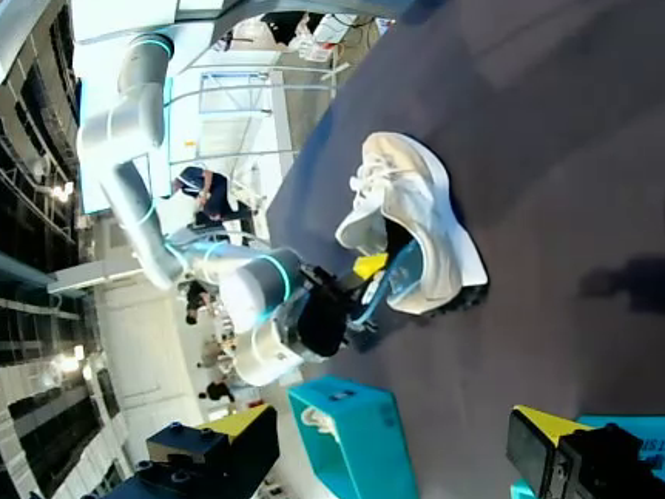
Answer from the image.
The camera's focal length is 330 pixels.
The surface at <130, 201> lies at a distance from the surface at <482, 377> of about 0.70 meters.
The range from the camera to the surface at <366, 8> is 0.73 meters.
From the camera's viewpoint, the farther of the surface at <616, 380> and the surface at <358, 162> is the surface at <358, 162>.
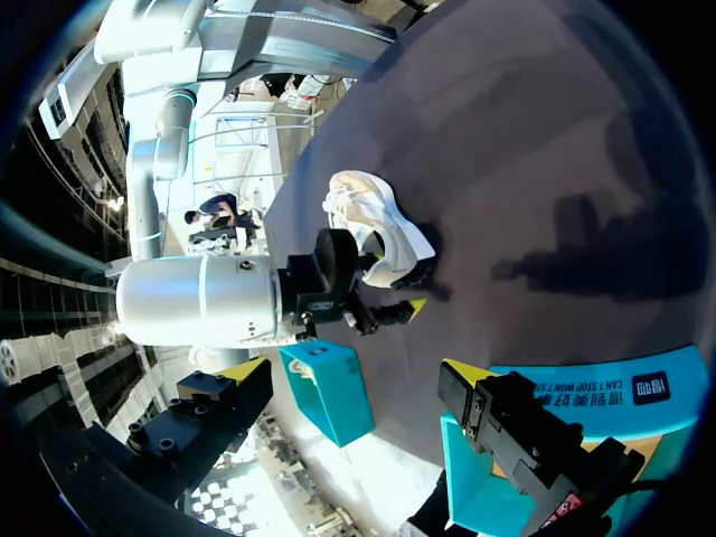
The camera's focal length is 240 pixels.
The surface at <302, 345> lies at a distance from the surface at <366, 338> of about 0.32 meters.
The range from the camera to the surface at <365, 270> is 0.37 meters.
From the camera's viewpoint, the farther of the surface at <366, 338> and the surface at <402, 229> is the surface at <366, 338>.
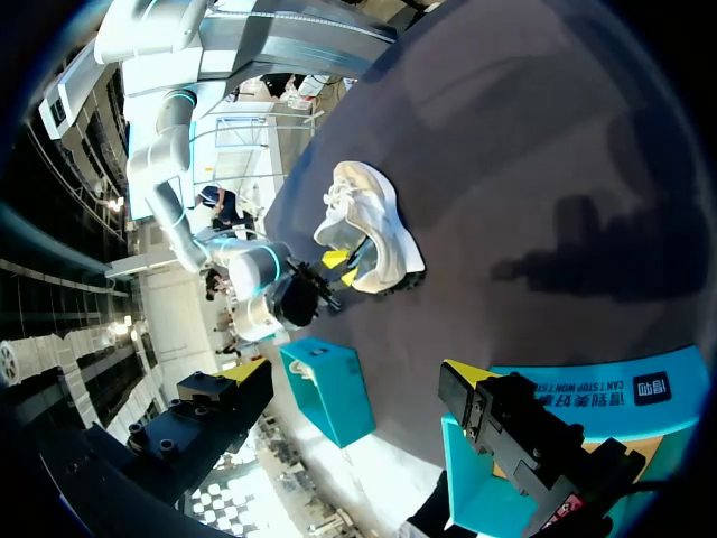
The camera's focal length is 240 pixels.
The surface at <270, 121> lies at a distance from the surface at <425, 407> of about 3.76 meters.
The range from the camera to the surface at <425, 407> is 0.45 meters.
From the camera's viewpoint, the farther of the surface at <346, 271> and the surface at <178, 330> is the surface at <178, 330>.
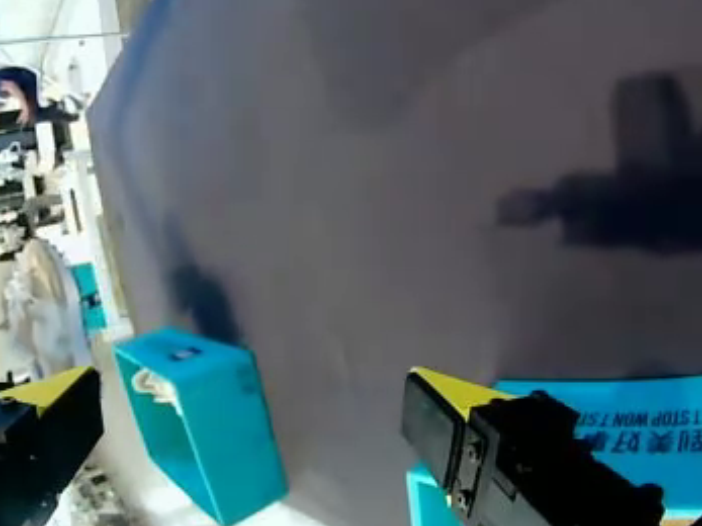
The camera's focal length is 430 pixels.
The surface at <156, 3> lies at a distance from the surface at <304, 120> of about 0.45 meters.
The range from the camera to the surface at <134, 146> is 0.81 meters.
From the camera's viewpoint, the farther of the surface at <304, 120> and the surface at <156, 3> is the surface at <156, 3>.
